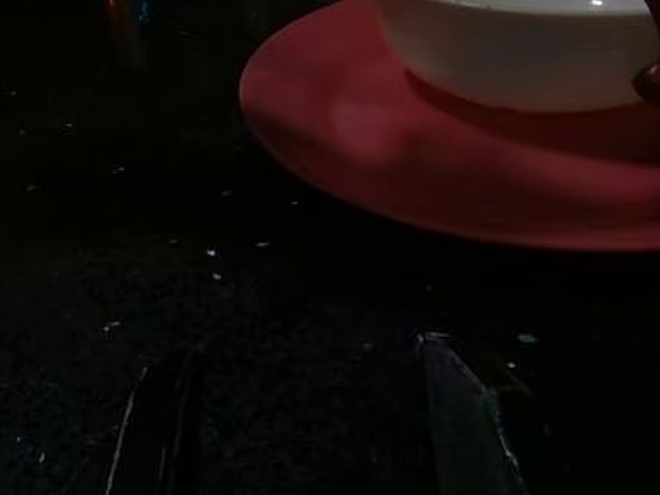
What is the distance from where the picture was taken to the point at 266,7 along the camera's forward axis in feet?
1.292

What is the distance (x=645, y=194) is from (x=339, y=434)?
13.0 cm

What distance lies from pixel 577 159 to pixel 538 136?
0.060 ft

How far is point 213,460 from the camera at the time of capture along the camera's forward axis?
0.156 meters

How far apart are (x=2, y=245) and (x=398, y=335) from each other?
0.137m

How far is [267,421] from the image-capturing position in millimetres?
166

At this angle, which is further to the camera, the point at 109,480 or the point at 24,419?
the point at 24,419

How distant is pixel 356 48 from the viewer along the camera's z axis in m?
0.304

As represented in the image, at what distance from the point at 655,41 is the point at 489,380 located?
17.6 cm

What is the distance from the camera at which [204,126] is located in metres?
0.283

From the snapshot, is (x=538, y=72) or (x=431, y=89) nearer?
(x=538, y=72)

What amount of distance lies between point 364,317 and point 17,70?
0.246m

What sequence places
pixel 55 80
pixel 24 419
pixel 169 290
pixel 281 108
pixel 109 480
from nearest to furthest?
pixel 109 480
pixel 24 419
pixel 169 290
pixel 281 108
pixel 55 80

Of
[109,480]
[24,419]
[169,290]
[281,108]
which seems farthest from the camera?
[281,108]

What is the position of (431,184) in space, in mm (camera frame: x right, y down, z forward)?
(33, -21, 232)

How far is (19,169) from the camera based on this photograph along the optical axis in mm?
262

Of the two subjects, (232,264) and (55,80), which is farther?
(55,80)

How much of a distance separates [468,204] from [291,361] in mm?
82

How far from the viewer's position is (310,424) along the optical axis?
165 mm

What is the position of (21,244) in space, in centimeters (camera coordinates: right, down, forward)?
(-10.5, -0.1, 22.4)

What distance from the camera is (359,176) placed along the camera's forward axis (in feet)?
0.756

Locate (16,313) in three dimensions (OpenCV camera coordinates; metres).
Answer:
(-0.094, 0.020, 0.197)

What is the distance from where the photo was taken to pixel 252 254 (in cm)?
21.7
